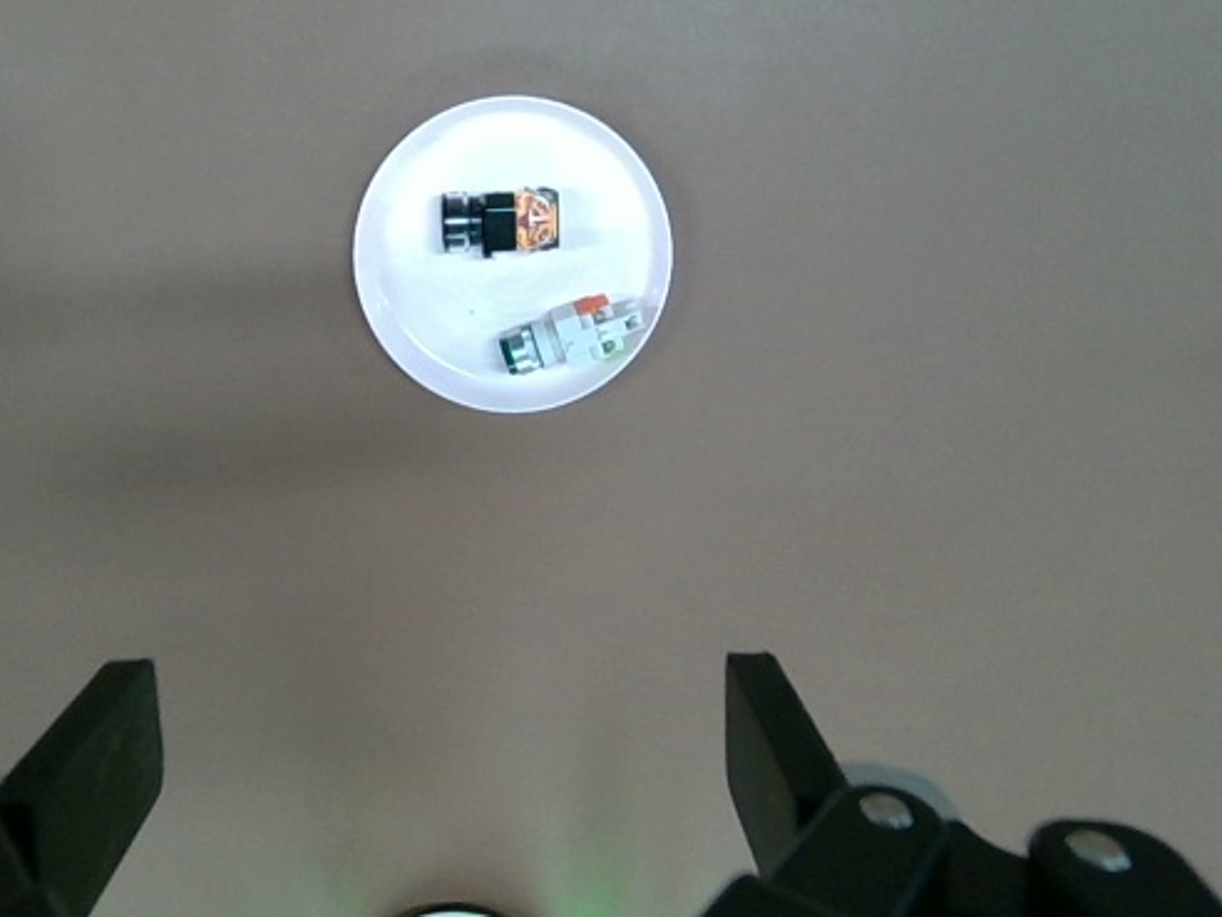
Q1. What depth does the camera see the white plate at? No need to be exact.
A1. 0.57 meters.

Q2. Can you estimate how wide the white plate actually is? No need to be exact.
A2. About 0.19 meters across.

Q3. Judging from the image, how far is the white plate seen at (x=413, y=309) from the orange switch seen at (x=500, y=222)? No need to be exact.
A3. I get 0.08 meters.

